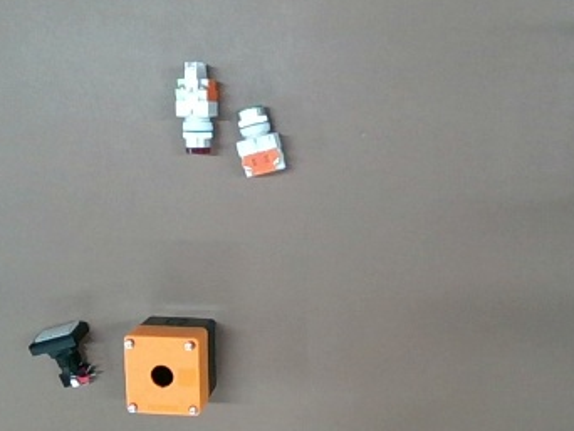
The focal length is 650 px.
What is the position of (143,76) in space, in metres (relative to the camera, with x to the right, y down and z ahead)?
(-0.137, -0.133, 0.643)

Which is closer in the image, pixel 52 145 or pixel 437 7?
pixel 437 7

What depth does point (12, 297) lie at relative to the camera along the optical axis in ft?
2.285

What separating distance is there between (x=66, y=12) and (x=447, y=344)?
491 millimetres

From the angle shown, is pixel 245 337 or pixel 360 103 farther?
pixel 245 337

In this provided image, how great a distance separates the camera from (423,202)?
62.1 centimetres

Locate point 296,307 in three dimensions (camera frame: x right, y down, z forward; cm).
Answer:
(1.0, 9.3, 65.4)

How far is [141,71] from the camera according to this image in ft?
2.106

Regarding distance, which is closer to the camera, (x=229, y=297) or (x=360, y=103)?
(x=360, y=103)

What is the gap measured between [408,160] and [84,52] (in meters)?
0.328

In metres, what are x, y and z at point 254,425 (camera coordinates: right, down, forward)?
(-0.034, 0.220, 0.679)

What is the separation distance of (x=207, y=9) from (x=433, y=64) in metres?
0.219

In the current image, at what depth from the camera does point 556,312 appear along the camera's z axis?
24.28 inches

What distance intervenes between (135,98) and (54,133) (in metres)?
0.090

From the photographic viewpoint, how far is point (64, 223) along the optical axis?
677 millimetres

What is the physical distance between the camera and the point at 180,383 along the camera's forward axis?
24.38 inches

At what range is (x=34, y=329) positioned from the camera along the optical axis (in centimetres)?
69.9

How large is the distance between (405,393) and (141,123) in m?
0.376

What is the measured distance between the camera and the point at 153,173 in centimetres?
65.5

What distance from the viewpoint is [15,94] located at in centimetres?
66.3

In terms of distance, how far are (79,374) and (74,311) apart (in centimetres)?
6.6
